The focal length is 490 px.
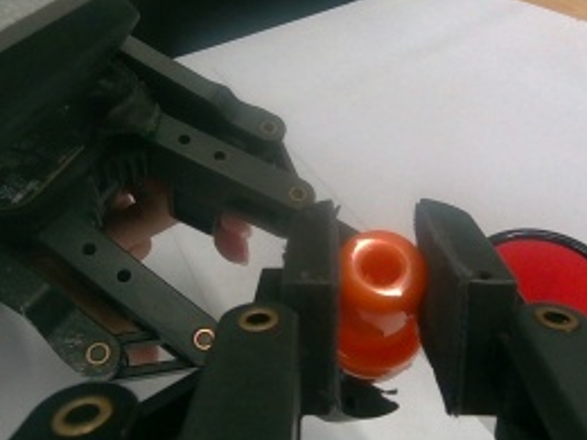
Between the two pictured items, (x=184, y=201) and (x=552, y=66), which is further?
(x=552, y=66)

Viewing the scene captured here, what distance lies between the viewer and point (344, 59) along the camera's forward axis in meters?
0.42

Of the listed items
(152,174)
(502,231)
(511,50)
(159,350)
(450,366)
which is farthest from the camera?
(511,50)

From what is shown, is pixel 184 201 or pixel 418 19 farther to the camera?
pixel 418 19

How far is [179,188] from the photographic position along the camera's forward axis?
14.3cm

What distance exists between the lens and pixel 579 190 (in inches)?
10.03

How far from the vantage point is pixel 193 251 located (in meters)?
0.27

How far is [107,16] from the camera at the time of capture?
0.10 meters

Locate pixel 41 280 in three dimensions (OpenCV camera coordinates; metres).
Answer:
(-0.053, 0.013, 0.109)

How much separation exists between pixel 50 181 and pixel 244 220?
0.05 meters

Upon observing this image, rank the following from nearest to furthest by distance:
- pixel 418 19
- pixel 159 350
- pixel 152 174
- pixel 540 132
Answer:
pixel 159 350, pixel 152 174, pixel 540 132, pixel 418 19

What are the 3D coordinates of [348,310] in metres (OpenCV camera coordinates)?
(0.010, 0.017, 0.090)

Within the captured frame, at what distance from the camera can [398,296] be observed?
0.289 feet

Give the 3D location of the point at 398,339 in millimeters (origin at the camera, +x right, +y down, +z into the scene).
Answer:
(20, 23, 92)

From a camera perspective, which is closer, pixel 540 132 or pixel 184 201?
pixel 184 201

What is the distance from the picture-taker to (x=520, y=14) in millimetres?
436

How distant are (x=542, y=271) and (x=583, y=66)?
230 mm

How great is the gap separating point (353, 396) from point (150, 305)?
0.05m

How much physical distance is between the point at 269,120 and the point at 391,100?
239 mm

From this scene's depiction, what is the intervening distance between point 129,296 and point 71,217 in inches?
0.93

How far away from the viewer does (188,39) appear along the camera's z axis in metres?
0.51

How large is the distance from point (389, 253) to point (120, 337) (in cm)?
6.5

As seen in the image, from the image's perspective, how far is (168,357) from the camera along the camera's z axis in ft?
0.39
